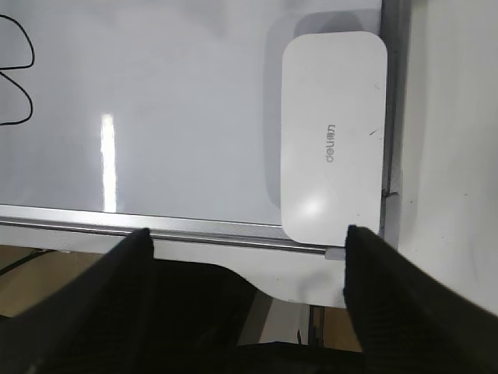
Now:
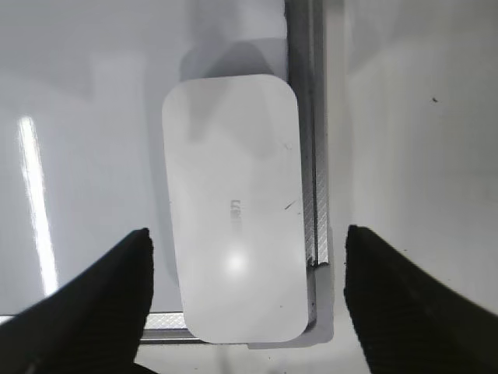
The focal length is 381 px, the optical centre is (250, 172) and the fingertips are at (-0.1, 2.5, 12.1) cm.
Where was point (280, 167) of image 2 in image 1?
[369, 101]
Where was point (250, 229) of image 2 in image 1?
[340, 150]
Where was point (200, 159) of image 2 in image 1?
[306, 94]
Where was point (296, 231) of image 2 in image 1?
[376, 153]
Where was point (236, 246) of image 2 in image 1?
[327, 164]
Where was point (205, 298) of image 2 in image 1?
[301, 204]
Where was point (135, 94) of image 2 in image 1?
[258, 49]
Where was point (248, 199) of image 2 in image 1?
[341, 126]
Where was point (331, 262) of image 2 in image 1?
[399, 194]
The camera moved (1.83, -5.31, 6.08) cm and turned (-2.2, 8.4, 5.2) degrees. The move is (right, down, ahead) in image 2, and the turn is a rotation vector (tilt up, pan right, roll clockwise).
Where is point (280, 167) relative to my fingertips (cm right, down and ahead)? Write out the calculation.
Match in image 1: (369, 101)
Lens distortion: small
With the camera's turn undone = (369, 101) rotated by (2.2, -8.4, -5.2) degrees = (303, 81)
Shift in y = 81 - 167 = -86 px
Pixels from centre = 81 - 172 = -91 px
Depth = (focal length · move down - pixels from centre · move ahead) / shift = (381 · (-5.31) - (-91) · 6.08) / (-86) = (-2023.11 - (-553.28)) / (-86) = -1469.83 / (-86) = 17.1 cm
Right of the camera = (x - centre x) · depth / focal length = (280 - 250) · 17.1 / 381 = 1.3 cm
Down from the camera = (y - centre y) · depth / focal length = (167 - 172) · 17.1 / 381 = -0.2 cm
From the fingertips = (right, down, depth) - fingertips = (1.3, -0.2, 17.1) - (-0.1, 2.5, 12.1) = (1.4, -2.7, 5.0) cm
Would closing now pinch that exact spot? no
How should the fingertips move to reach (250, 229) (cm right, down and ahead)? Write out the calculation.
Match in image 1: (340, 150)
Lens distortion: small
With the camera's turn undone = (340, 150) rotated by (2.2, -8.4, -5.2) degrees = (280, 131)
Shift in y = 131 - 229 = -98 px
Pixels from centre = 131 - 172 = -41 px
Depth = (focal length · move down - pixels from centre · move ahead) / shift = (381 · (-5.31) - (-41) · 6.08) / (-98) = (-2023.11 - (-249.28)) / (-98) = -1773.83 / (-98) = 18.1 cm
Right of the camera = (x - centre x) · depth / focal length = (250 - 250) · 18.1 / 381 = 0.0 cm
Down from the camera = (y - centre y) · depth / focal length = (229 - 172) · 18.1 / 381 = 2.7 cm
From the fingertips = (right, down, depth) - fingertips = (0.0, 2.7, 18.1) - (-0.1, 2.5, 12.1) = (0.1, 0.2, 6.0) cm
Would closing now pinch that exact spot? no
